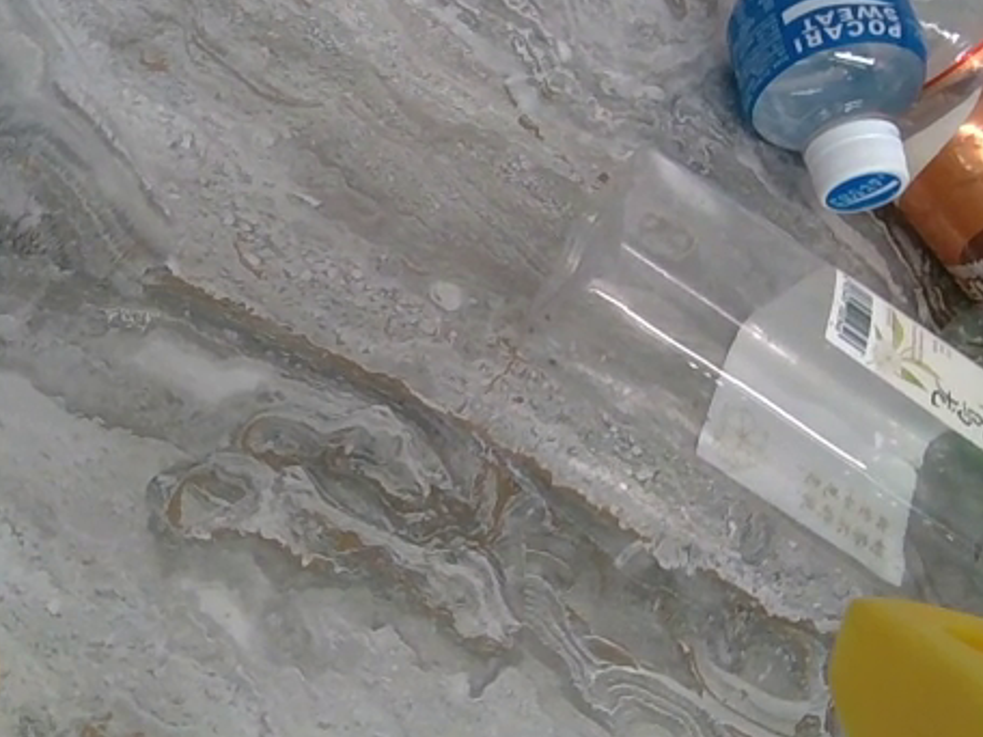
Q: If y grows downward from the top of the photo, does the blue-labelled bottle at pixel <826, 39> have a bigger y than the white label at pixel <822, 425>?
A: No
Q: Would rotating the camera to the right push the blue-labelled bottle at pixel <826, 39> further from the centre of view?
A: No
